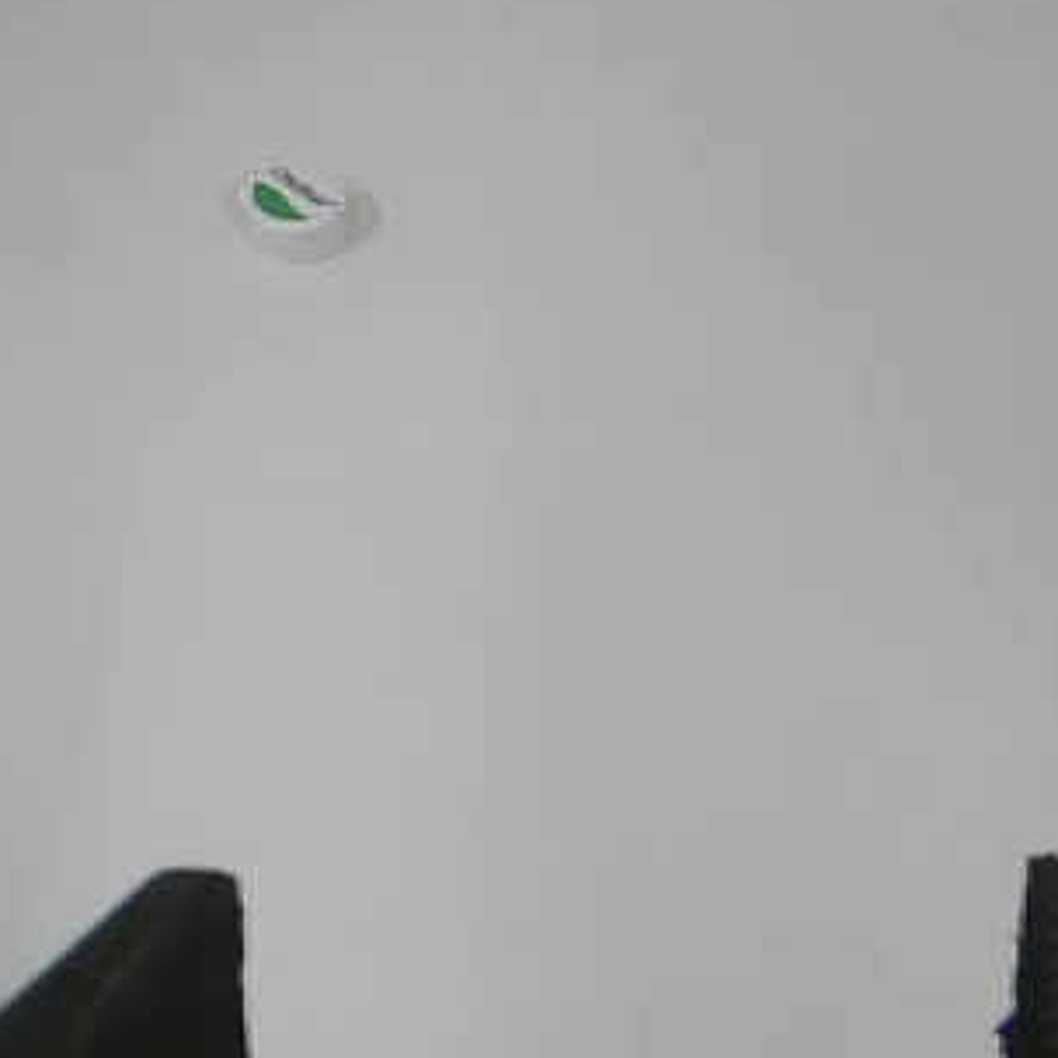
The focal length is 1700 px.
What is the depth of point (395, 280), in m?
0.49
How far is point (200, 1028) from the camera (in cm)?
10.6
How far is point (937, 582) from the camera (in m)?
0.45
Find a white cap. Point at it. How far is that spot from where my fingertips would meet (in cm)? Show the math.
Where the fingertips would meet: pixel (642, 994), depth ≈ 12.1 cm
White cap: pixel (290, 210), depth ≈ 49.4 cm
Forward = object depth − fingertip depth = 49.4 − 12.1 = 37.3 cm
Right of the fingertips ≈ -10.5 cm
Down from the fingertips ≈ -14.8 cm
Straight-line distance = √(forward² + right² + down²) = √(37.3² + (-10.5)² + (-14.8)²) = 41.5 cm
